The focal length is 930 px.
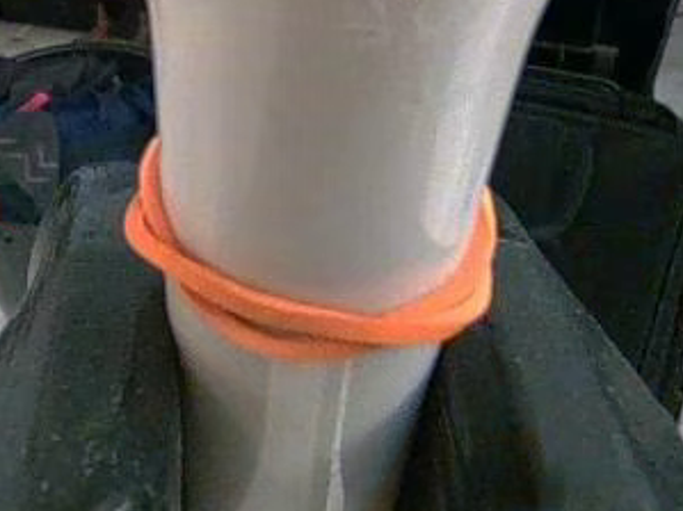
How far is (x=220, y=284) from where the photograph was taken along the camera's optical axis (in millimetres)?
62

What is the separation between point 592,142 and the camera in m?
0.941

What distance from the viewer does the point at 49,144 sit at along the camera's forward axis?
33.96 inches

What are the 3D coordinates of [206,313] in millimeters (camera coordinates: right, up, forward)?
(-9, -4, 64)

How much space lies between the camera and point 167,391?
0.071 meters

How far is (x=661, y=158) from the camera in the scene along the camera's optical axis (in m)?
0.926

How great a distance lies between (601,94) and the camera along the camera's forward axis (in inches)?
38.56

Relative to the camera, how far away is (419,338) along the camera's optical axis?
66mm

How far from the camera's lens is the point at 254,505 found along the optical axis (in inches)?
3.09

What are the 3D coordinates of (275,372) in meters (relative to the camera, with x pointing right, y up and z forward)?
(-0.005, -0.008, 0.065)

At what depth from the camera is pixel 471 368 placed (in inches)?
2.95

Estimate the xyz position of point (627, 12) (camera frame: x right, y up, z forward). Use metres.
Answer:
(0.298, 0.257, 1.001)
